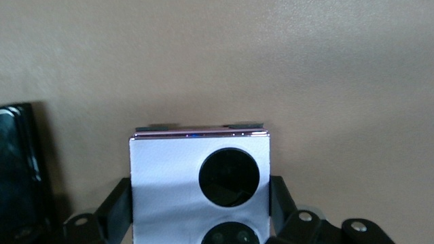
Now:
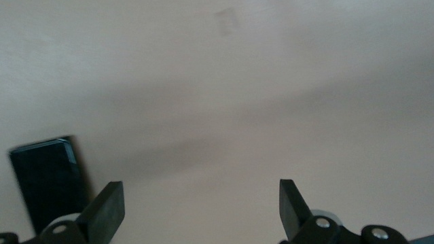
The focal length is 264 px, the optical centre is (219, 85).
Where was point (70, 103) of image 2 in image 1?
[38, 24]
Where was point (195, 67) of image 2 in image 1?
out of view
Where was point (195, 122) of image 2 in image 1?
[310, 79]
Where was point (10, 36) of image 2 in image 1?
out of view
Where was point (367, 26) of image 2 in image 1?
out of view
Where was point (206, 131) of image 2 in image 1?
[331, 101]
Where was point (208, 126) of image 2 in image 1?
[336, 89]
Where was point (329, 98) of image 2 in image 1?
out of view
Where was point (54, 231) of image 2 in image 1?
on the gripper
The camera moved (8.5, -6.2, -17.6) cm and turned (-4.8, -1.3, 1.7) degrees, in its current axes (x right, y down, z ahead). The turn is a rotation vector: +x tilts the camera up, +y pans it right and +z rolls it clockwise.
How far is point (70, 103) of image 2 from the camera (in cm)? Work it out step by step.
In image 1: (38, 24)
Lens distortion: small
Corrected for the turn = (38, 24) rotated by (4.8, 1.3, -1.7) degrees = (41, 7)
Shift in y = 7 - 103 = -96 px
Pixels from centre = 7 - 85 = -78 px
Depth = (focal length × move down - pixels from centre × move ahead) / shift = (264 × (-6.2) - (-78) × (-17.6)) / (-96) = (-1636.8 - 1372.8) / (-96) = -3009.6 / (-96) = 31.3 cm
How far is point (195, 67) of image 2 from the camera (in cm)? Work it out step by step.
In image 1: out of view, so can't triangulate
Estimated depth ≈ 31.6 cm
